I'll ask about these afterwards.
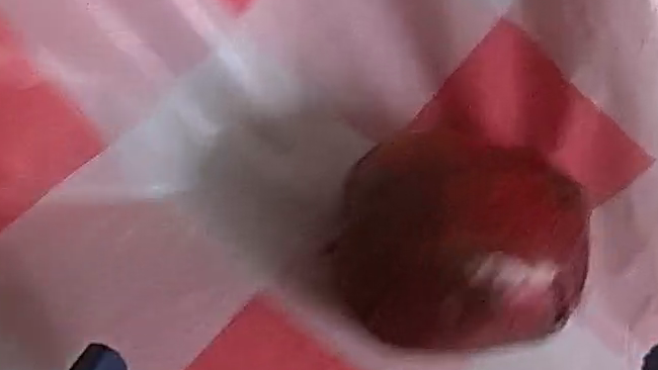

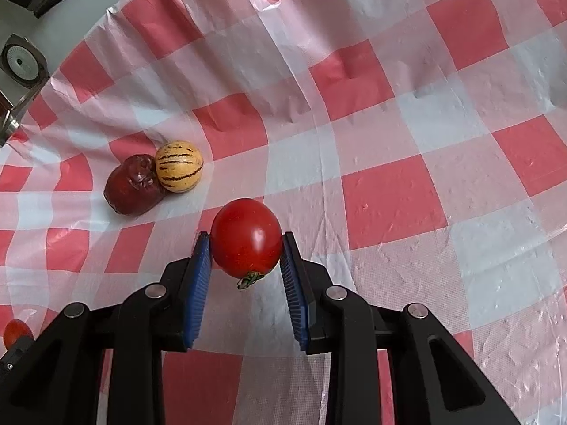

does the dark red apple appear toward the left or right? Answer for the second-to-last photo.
right
